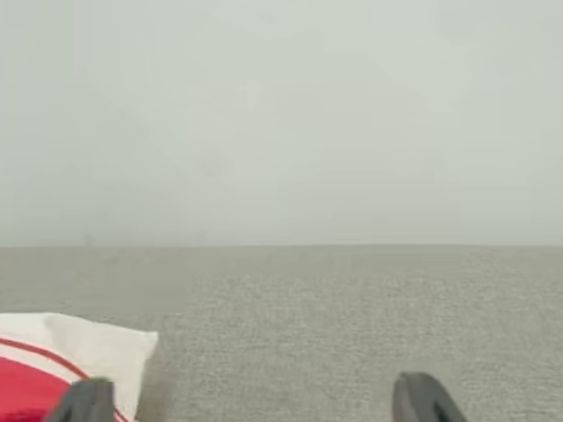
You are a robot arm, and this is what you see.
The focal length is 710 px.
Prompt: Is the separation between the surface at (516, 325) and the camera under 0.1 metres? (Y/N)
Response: N

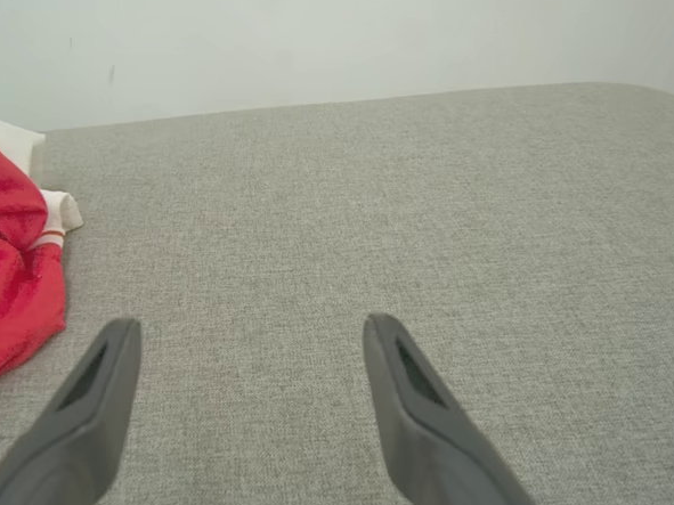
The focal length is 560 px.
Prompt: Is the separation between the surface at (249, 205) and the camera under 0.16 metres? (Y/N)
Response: N

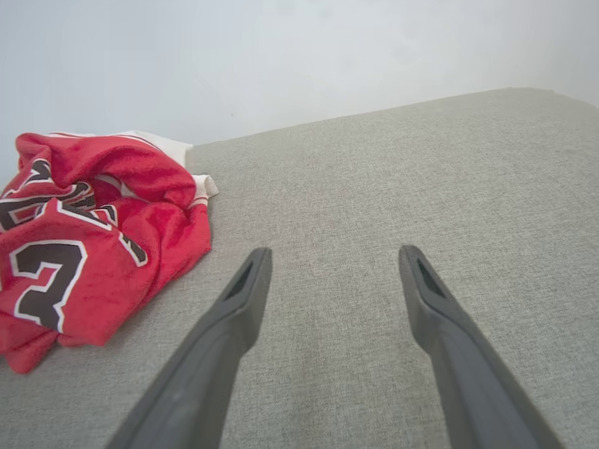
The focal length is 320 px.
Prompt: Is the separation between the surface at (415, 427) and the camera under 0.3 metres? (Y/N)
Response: Y

